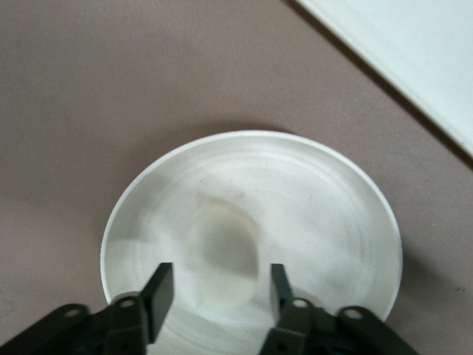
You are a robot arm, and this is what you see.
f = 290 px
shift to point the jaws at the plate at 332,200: 0.070 m right, then 0.048 m up
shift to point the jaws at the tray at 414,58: 0.113 m right, then 0.133 m up
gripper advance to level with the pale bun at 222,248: 0.035 m
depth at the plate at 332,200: 0.181 m
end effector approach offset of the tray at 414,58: 0.013 m
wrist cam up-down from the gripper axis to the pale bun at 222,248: 0.012 m up
